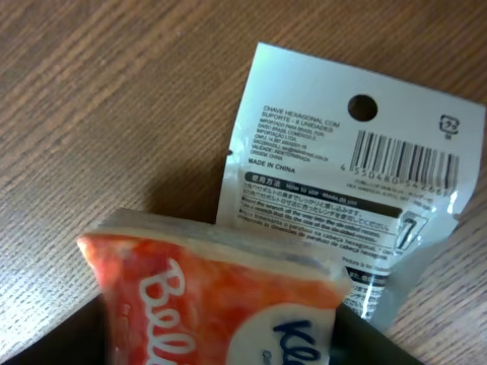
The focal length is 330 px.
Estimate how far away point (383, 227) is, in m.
0.111
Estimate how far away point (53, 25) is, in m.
0.119
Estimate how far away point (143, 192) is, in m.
0.124
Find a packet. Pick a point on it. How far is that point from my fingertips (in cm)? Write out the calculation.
Where the fingertips would meet: pixel (216, 302), depth ≈ 9.5 cm
Packet: pixel (352, 168), depth ≈ 11.2 cm
Ahead = object depth - fingertip depth = 11.2 - 9.5 = 1.7 cm
Right of the fingertips ≈ 4.6 cm
Down from the fingertips ≈ -3.9 cm
Total distance = √(ahead² + right² + down²) = √(1.7² + 4.6² + (-3.9)²) = 6.3 cm
